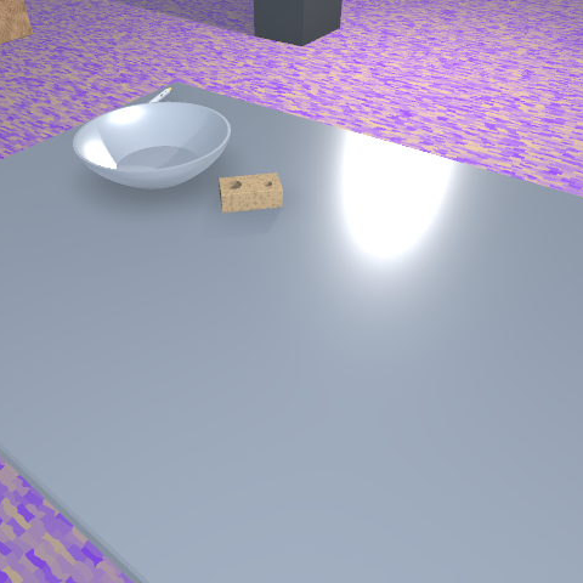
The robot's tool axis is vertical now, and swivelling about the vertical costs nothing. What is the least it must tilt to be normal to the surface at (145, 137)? 39 deg
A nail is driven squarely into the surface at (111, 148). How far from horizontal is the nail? 50 deg
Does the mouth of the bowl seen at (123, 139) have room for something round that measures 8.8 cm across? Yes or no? Yes
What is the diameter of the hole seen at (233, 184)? 1.7 cm
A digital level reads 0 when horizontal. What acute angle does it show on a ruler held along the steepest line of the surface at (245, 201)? 90 deg
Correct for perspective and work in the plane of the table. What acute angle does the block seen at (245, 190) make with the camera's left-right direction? 11 deg
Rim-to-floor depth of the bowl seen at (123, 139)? 3.9 cm
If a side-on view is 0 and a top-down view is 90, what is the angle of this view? 42 deg
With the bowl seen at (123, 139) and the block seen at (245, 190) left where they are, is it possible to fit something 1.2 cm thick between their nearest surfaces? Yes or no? Yes
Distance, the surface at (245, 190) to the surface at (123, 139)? 19.5 cm
